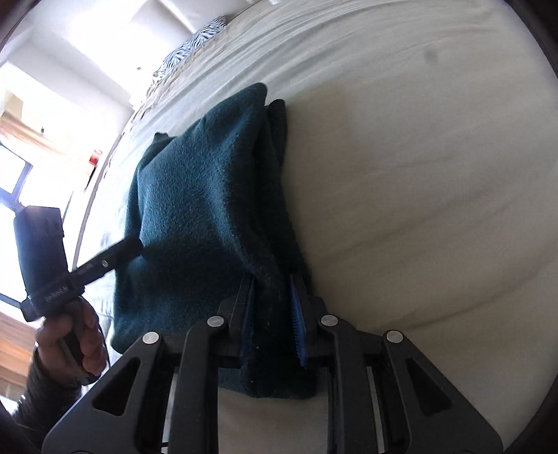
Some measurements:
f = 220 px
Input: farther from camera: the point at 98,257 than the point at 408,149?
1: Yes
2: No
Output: 1: Yes
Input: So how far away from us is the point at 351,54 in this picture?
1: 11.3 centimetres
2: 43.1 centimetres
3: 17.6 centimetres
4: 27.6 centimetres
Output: 3: 17.6 centimetres
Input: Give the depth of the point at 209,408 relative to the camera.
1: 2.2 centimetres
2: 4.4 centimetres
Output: 2: 4.4 centimetres
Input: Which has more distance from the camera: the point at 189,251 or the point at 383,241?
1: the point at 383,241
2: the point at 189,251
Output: 2: the point at 189,251
